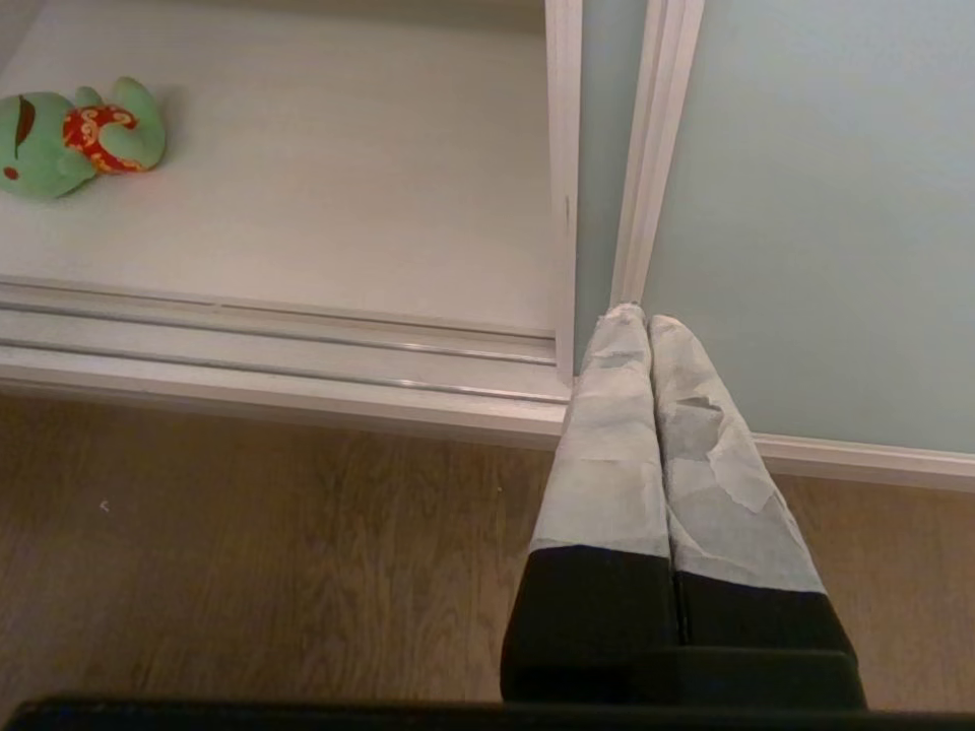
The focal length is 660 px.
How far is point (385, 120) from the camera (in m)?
0.795
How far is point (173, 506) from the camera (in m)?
0.689
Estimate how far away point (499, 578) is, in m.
0.676
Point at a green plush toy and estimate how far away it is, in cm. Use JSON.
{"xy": [53, 140], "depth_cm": 68.6}
